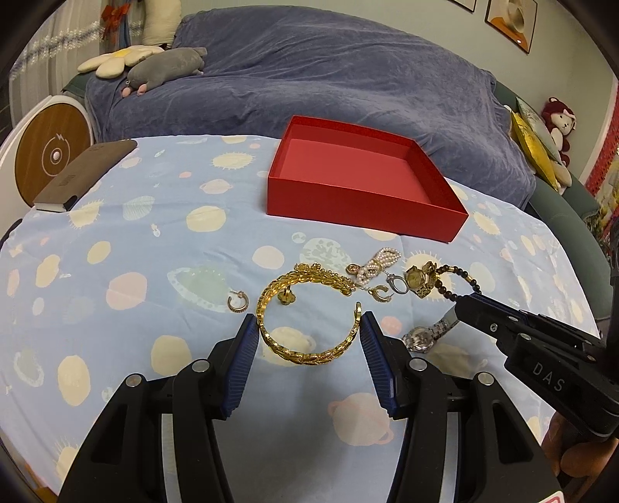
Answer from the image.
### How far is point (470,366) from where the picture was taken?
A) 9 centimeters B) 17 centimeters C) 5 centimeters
B) 17 centimeters

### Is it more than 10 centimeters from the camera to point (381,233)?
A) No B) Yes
B) Yes

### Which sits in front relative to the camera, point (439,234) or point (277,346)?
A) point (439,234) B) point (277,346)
B) point (277,346)

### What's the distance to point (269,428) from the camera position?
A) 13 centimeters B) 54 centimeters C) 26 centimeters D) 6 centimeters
A) 13 centimeters

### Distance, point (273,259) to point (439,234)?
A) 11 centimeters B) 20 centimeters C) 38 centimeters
B) 20 centimeters

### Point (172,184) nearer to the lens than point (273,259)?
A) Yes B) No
B) No

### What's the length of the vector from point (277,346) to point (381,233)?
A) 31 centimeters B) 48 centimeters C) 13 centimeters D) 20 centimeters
D) 20 centimeters

